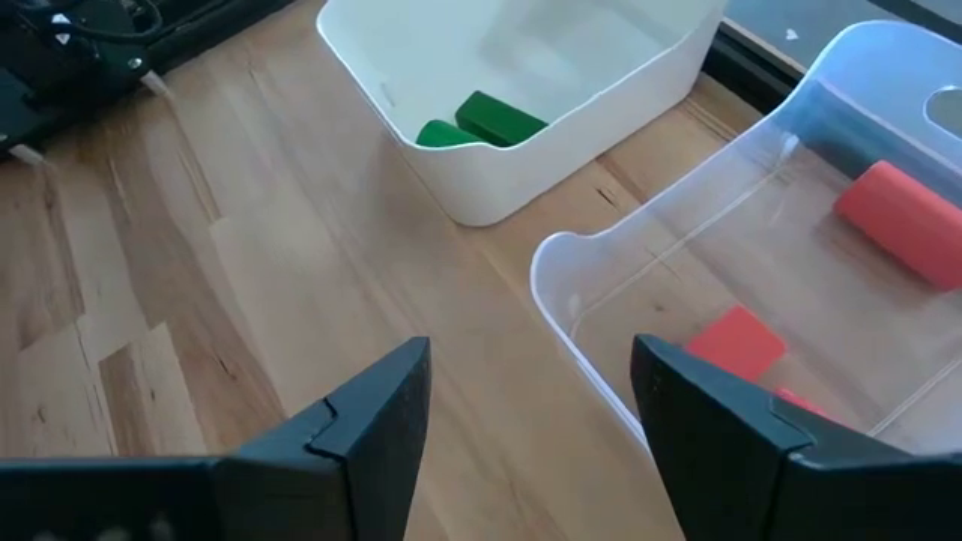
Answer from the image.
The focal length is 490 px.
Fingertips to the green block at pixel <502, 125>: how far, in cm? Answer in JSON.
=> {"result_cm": 21.1}
